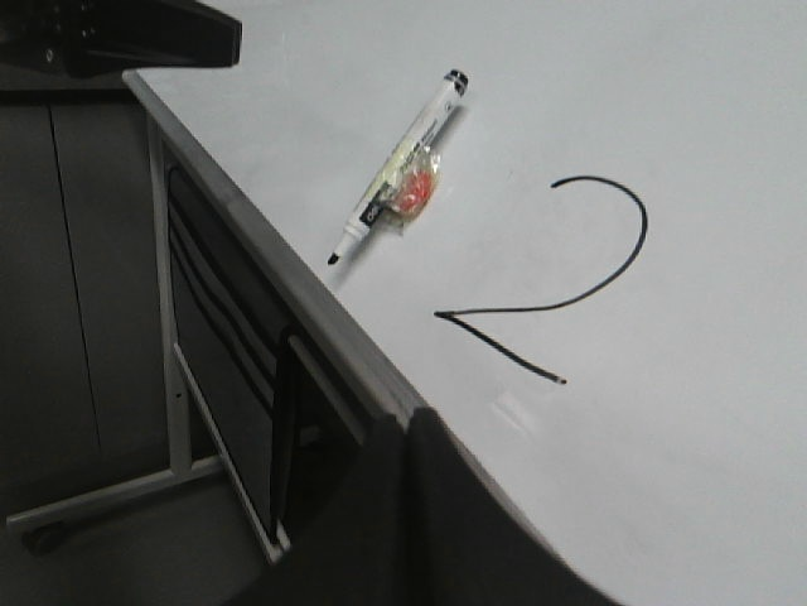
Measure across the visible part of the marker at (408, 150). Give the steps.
True span ≈ 13.6 cm
Edge pixels: (330, 264), (462, 73)
Span in pixels = √((462 - 330)² + (264 - 73)²) = 232 px
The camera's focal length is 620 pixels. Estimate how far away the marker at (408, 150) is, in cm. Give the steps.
Distance = focal length × true span / span in pixels = 620 × 13.6 / 232 = 36.3 cm
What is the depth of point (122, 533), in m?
1.206
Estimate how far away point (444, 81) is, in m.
0.370
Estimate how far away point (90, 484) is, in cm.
121.2
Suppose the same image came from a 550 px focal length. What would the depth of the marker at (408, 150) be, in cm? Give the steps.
Distance = focal length × true span / span in pixels = 550 × 13.6 / 232 = 32.2 cm
